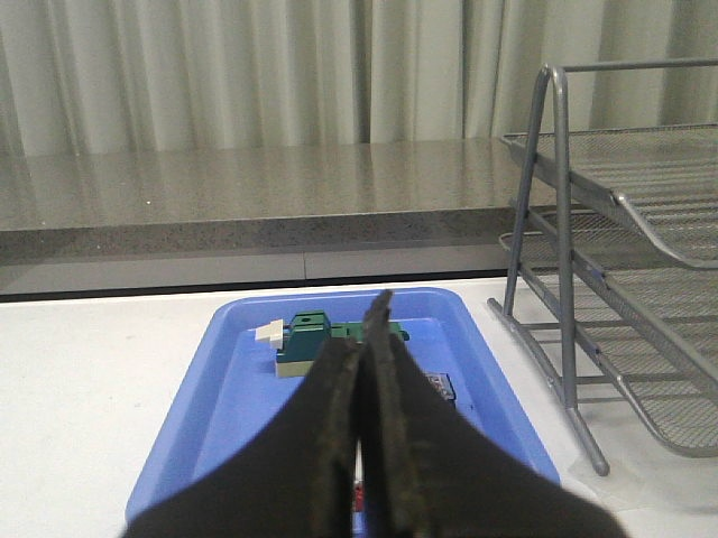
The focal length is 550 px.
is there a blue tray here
Yes.
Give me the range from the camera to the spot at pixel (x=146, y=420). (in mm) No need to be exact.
461
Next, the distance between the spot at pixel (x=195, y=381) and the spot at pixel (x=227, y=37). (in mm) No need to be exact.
893
